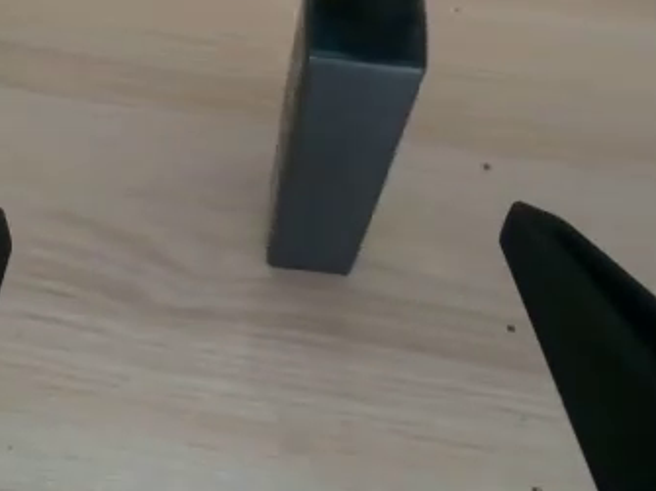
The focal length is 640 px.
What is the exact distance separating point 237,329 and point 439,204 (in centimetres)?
11.4

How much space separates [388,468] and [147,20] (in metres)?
0.264

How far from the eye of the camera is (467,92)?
351 mm

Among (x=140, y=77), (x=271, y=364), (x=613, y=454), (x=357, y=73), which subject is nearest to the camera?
(x=613, y=454)

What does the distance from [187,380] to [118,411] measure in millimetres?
27

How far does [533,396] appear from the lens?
0.254m

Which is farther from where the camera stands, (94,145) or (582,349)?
(94,145)

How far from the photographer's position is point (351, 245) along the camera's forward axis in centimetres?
24.3

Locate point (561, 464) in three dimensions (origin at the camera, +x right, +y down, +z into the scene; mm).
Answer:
(80, 77, 239)

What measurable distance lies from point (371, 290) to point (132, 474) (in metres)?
0.118

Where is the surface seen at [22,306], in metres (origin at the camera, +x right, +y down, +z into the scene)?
(-0.114, 0.023, 0.224)

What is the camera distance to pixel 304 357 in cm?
24.0

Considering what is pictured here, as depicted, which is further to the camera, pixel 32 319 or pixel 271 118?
pixel 271 118

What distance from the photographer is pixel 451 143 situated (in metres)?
0.325

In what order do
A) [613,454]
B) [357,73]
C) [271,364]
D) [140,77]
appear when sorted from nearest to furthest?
1. [613,454]
2. [357,73]
3. [271,364]
4. [140,77]

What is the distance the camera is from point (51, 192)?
0.845 feet

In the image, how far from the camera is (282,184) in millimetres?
218

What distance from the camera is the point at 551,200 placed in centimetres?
31.4

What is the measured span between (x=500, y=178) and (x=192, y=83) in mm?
156

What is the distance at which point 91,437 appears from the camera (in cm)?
20.2

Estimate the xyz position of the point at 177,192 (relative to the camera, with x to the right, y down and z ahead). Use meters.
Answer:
(-0.066, -0.023, 0.274)

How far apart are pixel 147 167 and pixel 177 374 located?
0.103m
